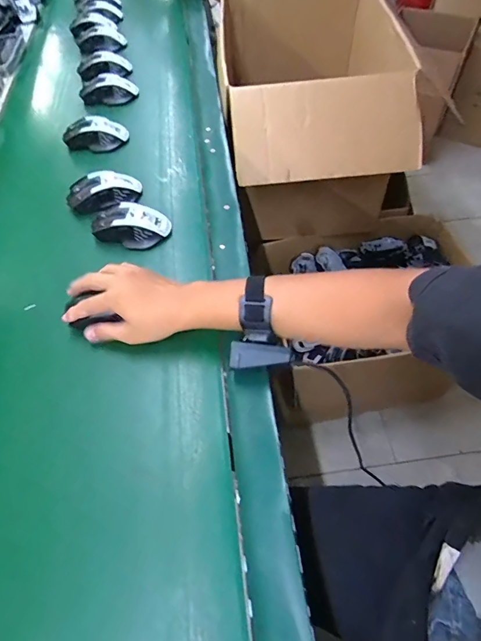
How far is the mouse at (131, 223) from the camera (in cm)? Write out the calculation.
Edges: (96, 215), (170, 235)
True size: about 11.5 cm
Size in pixels = sqrt((170 - 96)^2 + (235 - 215)^2) = 77 px
Focal length: about 410 px
Distance from the camera = focal length * true size / size in pixels = 410 * 11.5 / 77 = 61.2 cm
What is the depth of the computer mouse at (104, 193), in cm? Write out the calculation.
Edges: (66, 202), (140, 182)
True size: about 12.3 cm
Size in pixels = sqrt((140 - 66)^2 + (202 - 182)^2) = 77 px
Distance from the camera = focal length * true size / size in pixels = 410 * 12.3 / 77 = 65.5 cm
